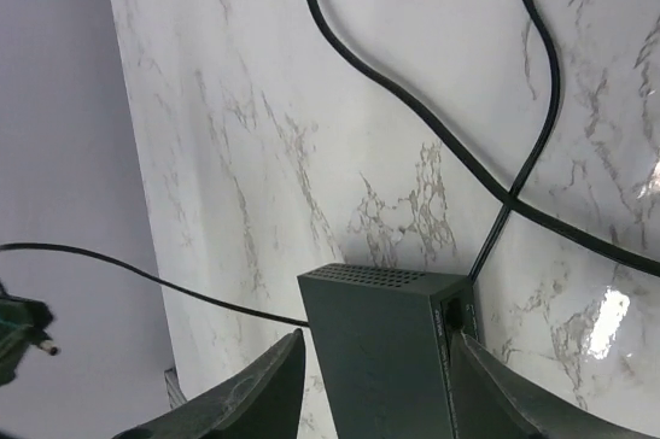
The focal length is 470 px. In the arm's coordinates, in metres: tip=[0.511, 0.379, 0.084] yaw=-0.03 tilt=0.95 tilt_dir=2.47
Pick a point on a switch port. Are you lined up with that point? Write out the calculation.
Switch port: at (455, 312)
Where the gripper would land, going straight down: (500, 289)
Offset right in the picture ≈ -0.011 m
Offset up in the picture ≈ -0.010 m
Picture right, in the arm's axes = (cos(yaw), sin(yaw)) = (cos(-0.03), sin(-0.03)) = (1.000, -0.030)
Picture up, in the arm's axes = (-sin(yaw), cos(yaw)) = (0.030, 1.000)
Move = offset right × picture right + offset up × picture up = -0.011 × (1.000, -0.030) + (-0.010) × (0.030, 1.000) = (-0.011, -0.010) m
Target = tip + move = (0.511, 0.379) + (-0.011, -0.010) = (0.500, 0.369) m
Distance to move = √((-0.011)² + (-0.010)²) = 0.015 m
Lined up (within 0.02 m)? 0.015 < 0.02, so yes
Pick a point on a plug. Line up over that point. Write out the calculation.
Plug: at (44, 345)
Where the gripper would land, going straight down: (500, 289)
Offset right in the picture ≈ -0.190 m
Offset up in the picture ≈ -0.051 m
Picture right, in the arm's axes = (cos(yaw), sin(yaw)) = (cos(-0.03), sin(-0.03)) = (1.000, -0.030)
Picture up, in the arm's axes = (-sin(yaw), cos(yaw)) = (0.030, 1.000)
Move = offset right × picture right + offset up × picture up = -0.190 × (1.000, -0.030) + (-0.051) × (0.030, 1.000) = (-0.192, -0.045) m
Target = tip + move = (0.511, 0.379) + (-0.192, -0.045) = (0.319, 0.334) m
Distance to move = √((-0.192)² + (-0.045)²) = 0.197 m
Lined up before the move (within 0.02 m)? 0.197 ≥ 0.02, so no
